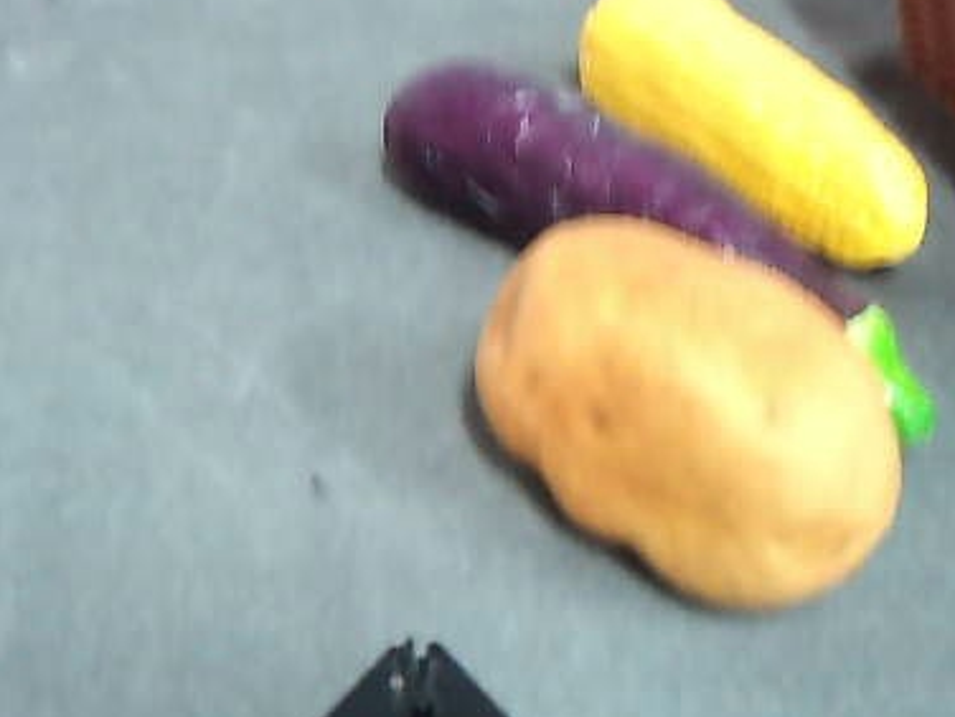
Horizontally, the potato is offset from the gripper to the right.
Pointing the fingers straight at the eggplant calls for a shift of 0.04 metres right and 0.04 metres up.
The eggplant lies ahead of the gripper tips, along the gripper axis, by 0.19 metres.
